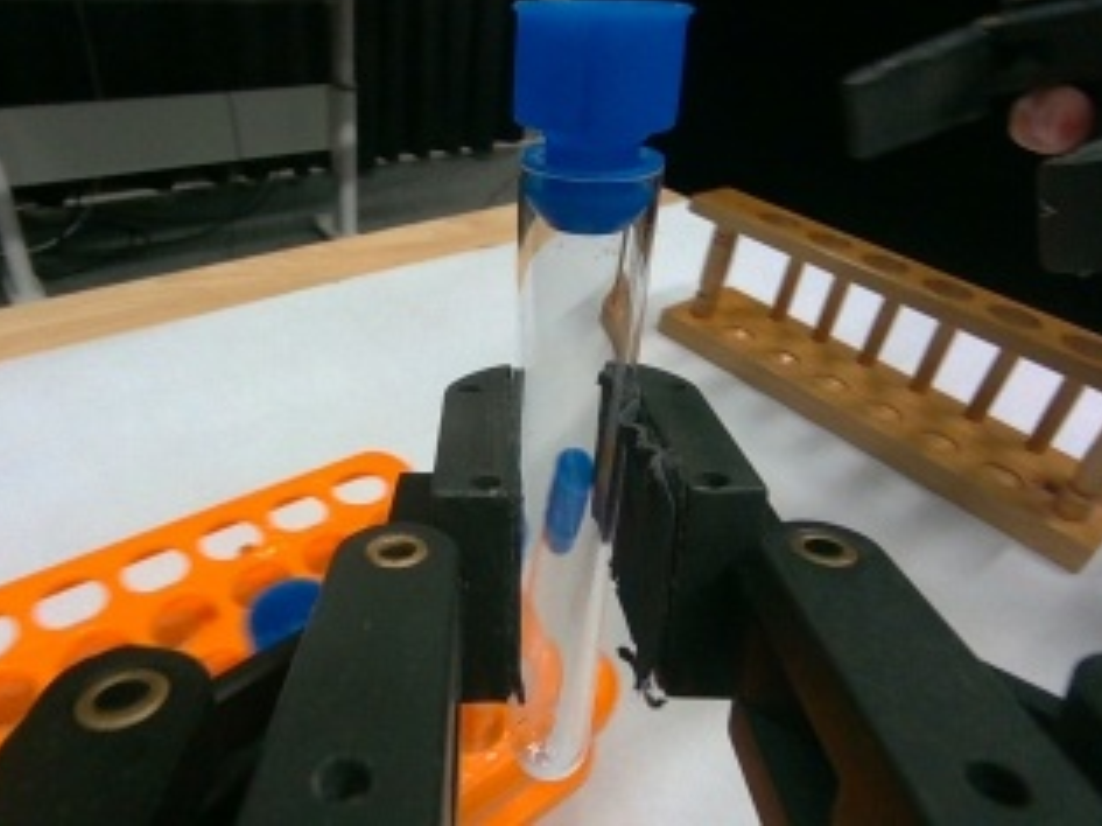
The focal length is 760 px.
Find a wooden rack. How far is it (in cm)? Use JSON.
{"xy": [1058, 498], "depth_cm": 33.5}
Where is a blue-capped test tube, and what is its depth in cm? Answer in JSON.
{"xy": [599, 50], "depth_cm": 5.9}
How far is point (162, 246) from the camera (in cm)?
185.9
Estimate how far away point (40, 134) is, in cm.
148.0
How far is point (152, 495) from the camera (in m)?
0.308
